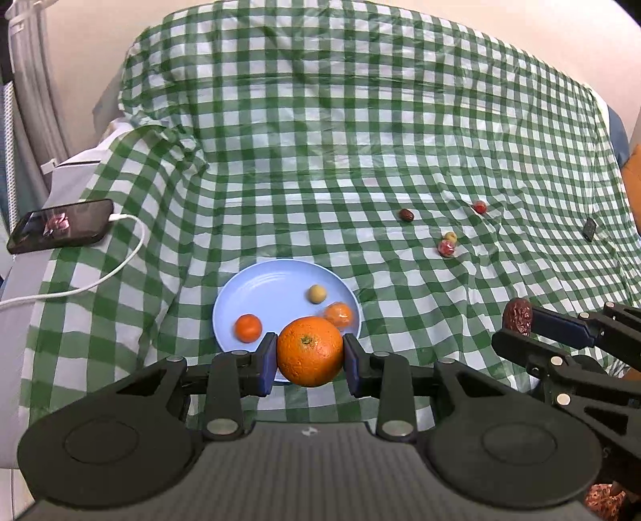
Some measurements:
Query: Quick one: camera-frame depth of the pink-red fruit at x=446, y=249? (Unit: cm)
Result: 52.4
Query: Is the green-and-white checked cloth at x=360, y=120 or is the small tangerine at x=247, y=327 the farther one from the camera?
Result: green-and-white checked cloth
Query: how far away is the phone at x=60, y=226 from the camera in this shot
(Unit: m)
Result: 0.272
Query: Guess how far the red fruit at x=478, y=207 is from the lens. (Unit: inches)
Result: 24.7
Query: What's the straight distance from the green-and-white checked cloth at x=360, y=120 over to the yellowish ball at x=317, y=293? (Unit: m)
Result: 0.467
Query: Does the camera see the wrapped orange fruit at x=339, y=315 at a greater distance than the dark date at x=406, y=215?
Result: Nope.
